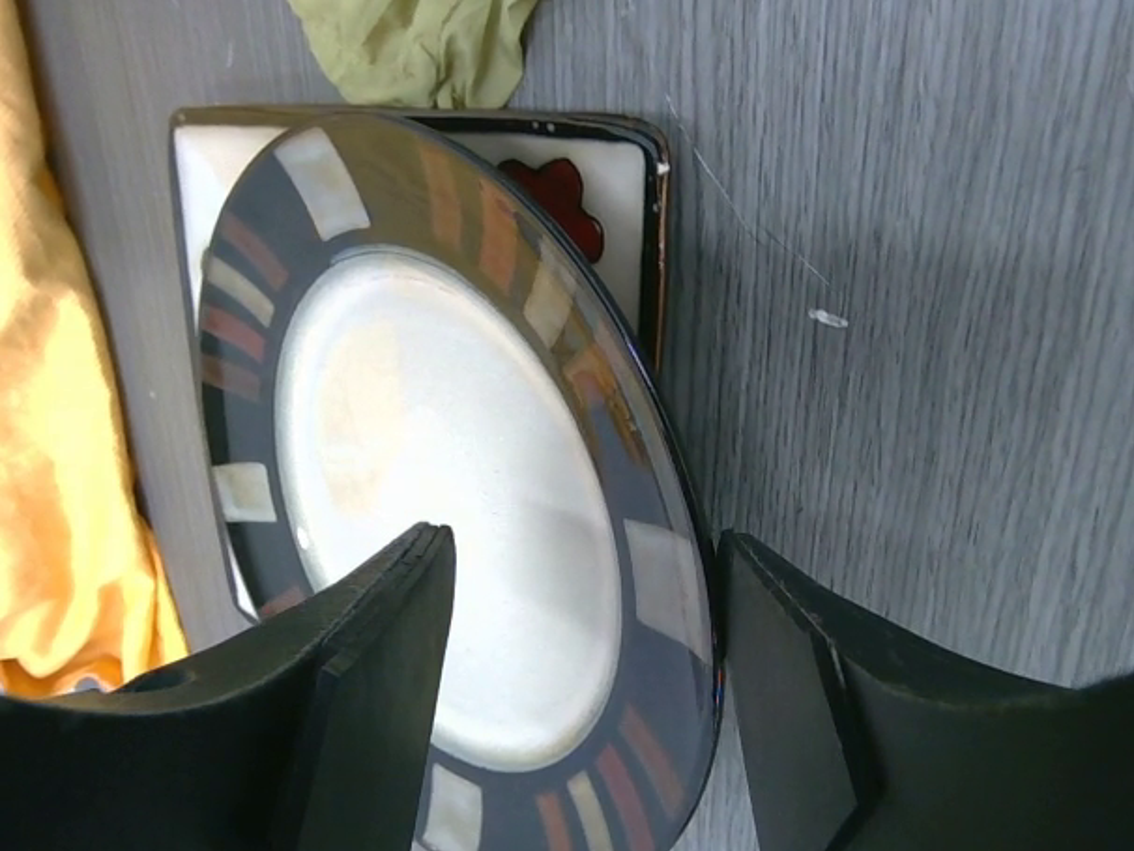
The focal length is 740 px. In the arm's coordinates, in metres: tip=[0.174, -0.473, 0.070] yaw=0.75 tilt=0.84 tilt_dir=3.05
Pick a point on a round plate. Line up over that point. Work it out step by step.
Round plate: pixel (450, 468)
Going straight down, the gripper lands at: (621, 522)
Error right in the picture ≈ -0.068 m
Error up in the picture ≈ -0.004 m
Picture right, in the arm's axes = (cos(yaw), sin(yaw)) = (cos(0.75), sin(0.75)) = (0.732, 0.682)
Picture up, in the arm's axes = (-sin(yaw), cos(yaw)) = (-0.682, 0.732)
Move = error right · picture right + error up · picture up = -0.068 · (0.732, 0.682) + (-0.004) · (-0.682, 0.732) = (-0.047, -0.049) m
Goal = tip + move = (0.174, -0.473) + (-0.047, -0.049) = (0.127, -0.522) m
Distance to move = √((-0.047)² + (-0.049)²) = 0.068 m
Lined up to begin with (within 0.02 m)? 0.068 ≥ 0.02, so no
